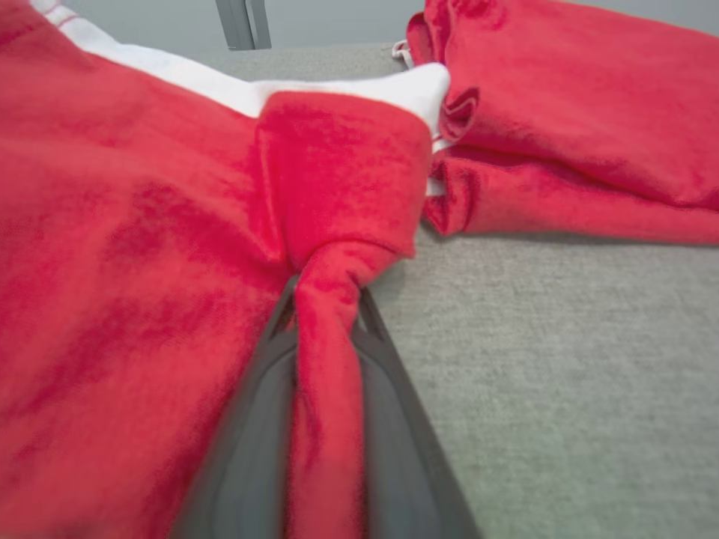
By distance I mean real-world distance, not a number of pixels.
d(the point at (580, 93), the point at (675, 362)): 9.7 cm.
closer to camera (the point at (660, 130) vs the point at (675, 362)): The point at (675, 362).
the point at (684, 370)/the point at (580, 93) farther from lens: The point at (580, 93).
the point at (629, 71)-the point at (702, 391) closer to camera: The point at (702, 391).
the point at (630, 511) depth: 8.3 cm.
line length the point at (630, 511) to the point at (702, 391): 4.1 cm.
the point at (660, 130) → the point at (629, 71) length: 3.8 cm.
